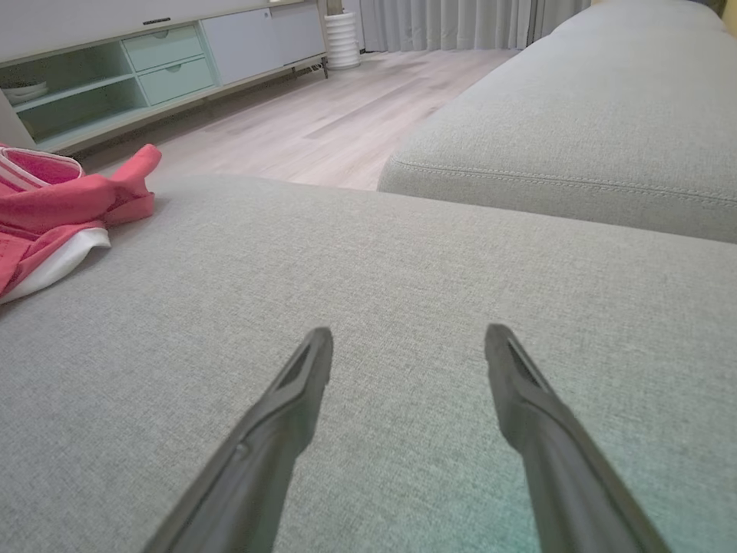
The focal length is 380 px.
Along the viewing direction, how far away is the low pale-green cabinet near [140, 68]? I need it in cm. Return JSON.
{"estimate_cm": 193.9}
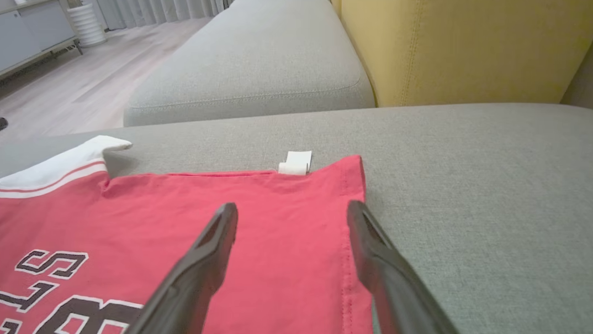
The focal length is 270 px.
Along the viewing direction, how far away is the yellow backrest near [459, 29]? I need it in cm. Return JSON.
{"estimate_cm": 41.7}
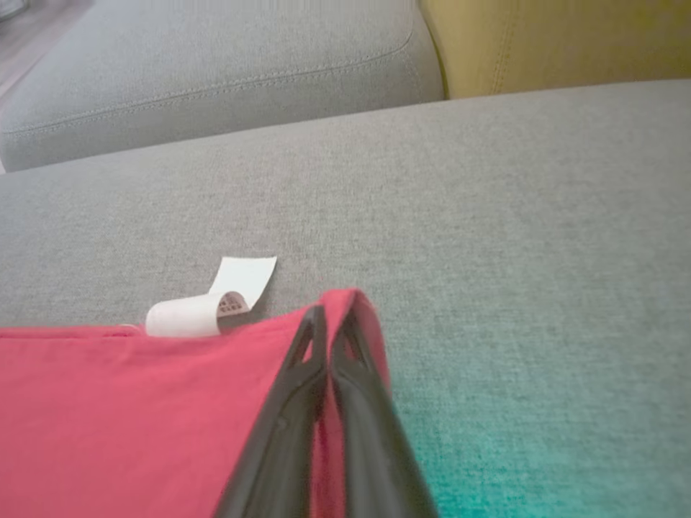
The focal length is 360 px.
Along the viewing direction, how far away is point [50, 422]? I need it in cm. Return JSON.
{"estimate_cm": 10.9}
